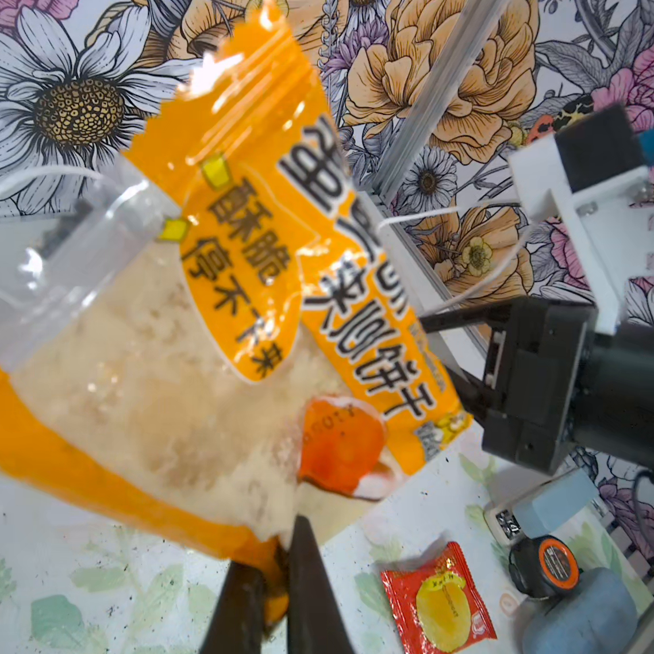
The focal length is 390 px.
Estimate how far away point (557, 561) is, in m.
0.425
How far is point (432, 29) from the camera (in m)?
0.594
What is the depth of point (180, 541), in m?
0.075
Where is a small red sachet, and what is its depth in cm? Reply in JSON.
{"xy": [441, 615], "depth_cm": 38.2}
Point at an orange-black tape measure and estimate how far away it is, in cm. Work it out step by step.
Location: (545, 572)
Endpoints: (509, 570), (577, 564)
Size in pixels = sqrt((577 - 509)**2 + (570 - 564)**2) = 68 px
Physical size ~ 7.1 cm
Distance = focal length * physical size / size in pixels = 390 * 7.1 / 68 = 40.7 cm
